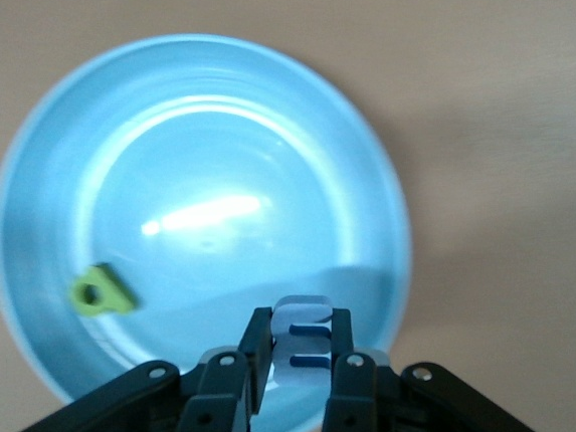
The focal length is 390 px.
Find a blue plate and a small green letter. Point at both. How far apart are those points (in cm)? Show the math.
Blue plate: at (201, 204), depth ≈ 20.1 cm
Small green letter: at (101, 291), depth ≈ 20.3 cm
Gap across the image ≈ 7.1 cm
Depth gap = 20.3 - 20.1 = 0.2 cm
Straight-line distance = √(gap across the image² + depth gap²) = √(7.1² + 0.2²) = 7.1 cm
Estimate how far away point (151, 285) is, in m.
0.206
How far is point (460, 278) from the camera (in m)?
0.196
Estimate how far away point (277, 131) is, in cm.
19.2
